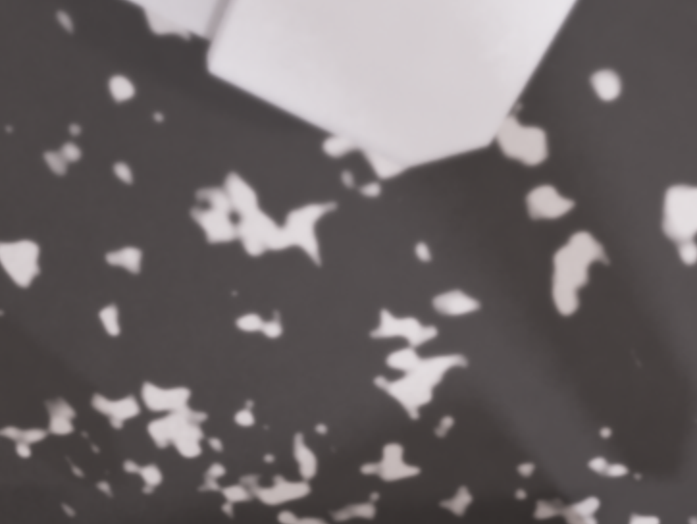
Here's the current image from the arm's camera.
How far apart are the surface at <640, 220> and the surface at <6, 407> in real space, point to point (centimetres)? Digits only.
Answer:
7.8
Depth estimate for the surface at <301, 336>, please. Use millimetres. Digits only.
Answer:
114
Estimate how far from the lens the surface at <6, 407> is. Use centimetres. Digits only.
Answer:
12.3
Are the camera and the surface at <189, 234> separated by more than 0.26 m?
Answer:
no
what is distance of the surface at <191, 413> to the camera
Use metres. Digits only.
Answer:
0.121
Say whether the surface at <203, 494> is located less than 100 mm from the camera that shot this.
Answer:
no
